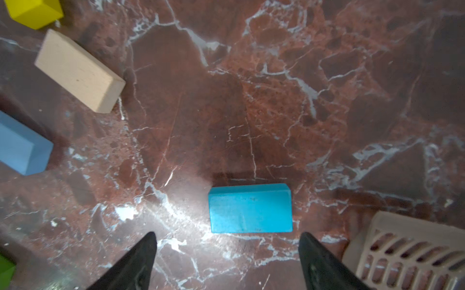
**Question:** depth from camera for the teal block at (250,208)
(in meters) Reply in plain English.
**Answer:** From the lens, the teal block at (250,208) is about 0.121 m away.

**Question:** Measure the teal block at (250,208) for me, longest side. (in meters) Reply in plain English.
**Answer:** End to end, the teal block at (250,208) spans about 0.061 m.

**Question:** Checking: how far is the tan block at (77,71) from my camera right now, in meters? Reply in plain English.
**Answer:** The distance from the camera to the tan block at (77,71) is 0.122 m.

